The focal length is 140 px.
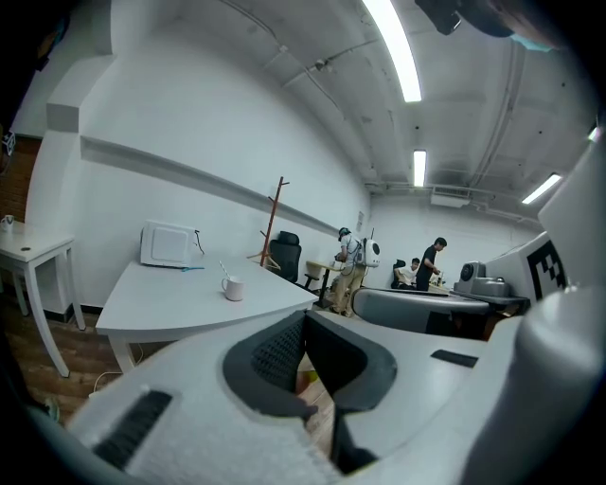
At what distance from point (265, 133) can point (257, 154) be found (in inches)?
12.47

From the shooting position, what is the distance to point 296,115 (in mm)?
1662

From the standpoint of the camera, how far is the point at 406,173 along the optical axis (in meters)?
2.901

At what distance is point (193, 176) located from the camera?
1103mm

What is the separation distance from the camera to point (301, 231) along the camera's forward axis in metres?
2.330

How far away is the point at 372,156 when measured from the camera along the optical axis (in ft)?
8.710

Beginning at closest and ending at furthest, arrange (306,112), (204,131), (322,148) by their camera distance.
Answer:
(204,131)
(306,112)
(322,148)

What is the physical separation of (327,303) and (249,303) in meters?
2.258

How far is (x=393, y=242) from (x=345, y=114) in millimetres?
3438

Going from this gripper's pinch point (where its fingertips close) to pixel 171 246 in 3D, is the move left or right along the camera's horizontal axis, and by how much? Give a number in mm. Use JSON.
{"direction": "left", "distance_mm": 751}

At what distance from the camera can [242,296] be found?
606 mm

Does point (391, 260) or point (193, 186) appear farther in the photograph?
point (391, 260)

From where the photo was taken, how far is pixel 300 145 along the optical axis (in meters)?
1.831

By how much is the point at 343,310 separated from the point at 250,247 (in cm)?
186.2

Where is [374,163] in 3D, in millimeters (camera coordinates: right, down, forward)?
(1596, -1756, 2778)

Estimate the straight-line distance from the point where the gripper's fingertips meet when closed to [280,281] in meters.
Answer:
0.971

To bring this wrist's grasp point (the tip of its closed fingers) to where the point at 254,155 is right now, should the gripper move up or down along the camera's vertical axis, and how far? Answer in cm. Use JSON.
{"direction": "up", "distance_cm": 99.5}

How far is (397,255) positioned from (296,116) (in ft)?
13.191

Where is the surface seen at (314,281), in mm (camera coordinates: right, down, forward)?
(236, 811, 2817)

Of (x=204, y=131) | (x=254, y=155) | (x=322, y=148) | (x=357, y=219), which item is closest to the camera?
(x=204, y=131)

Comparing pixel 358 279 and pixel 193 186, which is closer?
pixel 193 186

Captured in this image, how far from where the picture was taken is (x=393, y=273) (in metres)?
3.493

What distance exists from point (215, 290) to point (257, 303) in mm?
224

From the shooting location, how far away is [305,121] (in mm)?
1799

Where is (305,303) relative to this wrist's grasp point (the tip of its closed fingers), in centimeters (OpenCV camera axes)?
(0.4, 29.6, 65.7)

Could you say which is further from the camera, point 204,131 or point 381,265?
point 381,265

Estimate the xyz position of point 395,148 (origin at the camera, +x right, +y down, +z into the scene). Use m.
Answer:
(1.872, -1.903, 2.307)
